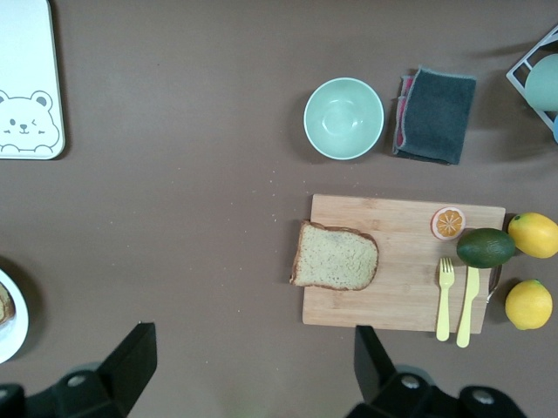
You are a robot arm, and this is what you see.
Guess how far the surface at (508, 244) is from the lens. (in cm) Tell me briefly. Along the camera's viewing axis, the surface at (508, 244) is 51.9 cm out.
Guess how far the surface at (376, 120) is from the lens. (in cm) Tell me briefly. Along the camera's viewing axis, the surface at (376, 120) is 50.8 cm out.
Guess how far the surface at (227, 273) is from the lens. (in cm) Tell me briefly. Along the camera's viewing axis, the surface at (227, 273) is 60.8 cm out.
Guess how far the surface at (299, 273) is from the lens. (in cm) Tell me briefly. Along the camera's viewing axis, the surface at (299, 273) is 57.2 cm out.
